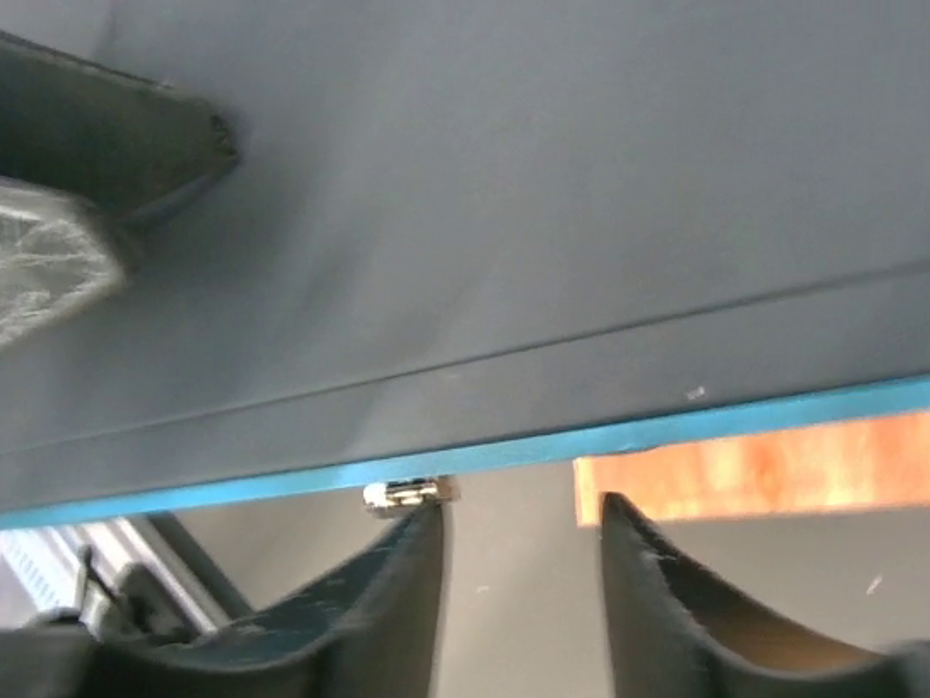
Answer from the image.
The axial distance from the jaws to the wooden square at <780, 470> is 139 millimeters.
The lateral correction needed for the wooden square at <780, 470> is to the right.
